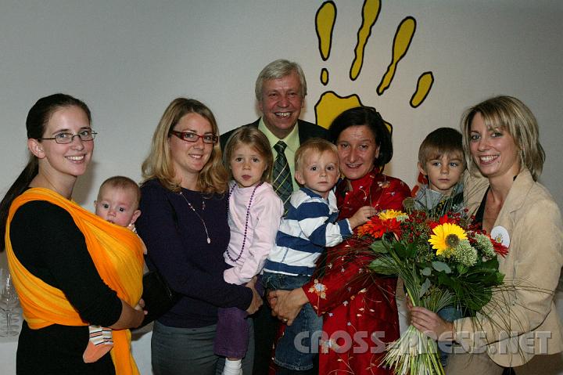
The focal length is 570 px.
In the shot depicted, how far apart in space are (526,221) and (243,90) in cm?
261

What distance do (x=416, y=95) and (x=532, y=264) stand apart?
9.56 ft

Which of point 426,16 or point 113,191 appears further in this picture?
point 426,16

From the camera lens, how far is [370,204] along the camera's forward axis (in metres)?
2.74

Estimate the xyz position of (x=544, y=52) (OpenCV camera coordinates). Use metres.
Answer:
(2.40, -1.23, 5.23)

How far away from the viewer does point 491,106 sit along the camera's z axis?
246 centimetres

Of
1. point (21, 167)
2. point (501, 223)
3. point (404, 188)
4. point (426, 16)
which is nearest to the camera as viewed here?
point (501, 223)

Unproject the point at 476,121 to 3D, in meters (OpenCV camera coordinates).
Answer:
(0.85, -0.29, 2.50)

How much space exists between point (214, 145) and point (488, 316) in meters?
1.38

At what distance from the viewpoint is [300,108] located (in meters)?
3.35

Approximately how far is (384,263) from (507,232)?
545 mm

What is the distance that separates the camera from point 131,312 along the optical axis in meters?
2.21

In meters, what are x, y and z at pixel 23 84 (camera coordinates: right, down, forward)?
(-1.73, -0.69, 3.85)

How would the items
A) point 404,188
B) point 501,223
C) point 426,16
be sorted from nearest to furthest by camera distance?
1. point 501,223
2. point 404,188
3. point 426,16

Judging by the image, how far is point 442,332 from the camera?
2.22m

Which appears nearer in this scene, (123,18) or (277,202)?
(277,202)

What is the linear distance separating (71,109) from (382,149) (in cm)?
152

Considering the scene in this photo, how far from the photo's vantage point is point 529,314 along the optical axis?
7.39ft

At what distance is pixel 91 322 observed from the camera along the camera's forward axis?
6.70 ft

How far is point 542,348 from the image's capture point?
92.9 inches

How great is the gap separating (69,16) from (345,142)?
7.38ft

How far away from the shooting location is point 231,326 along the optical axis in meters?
2.55

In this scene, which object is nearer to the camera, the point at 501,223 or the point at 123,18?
the point at 501,223
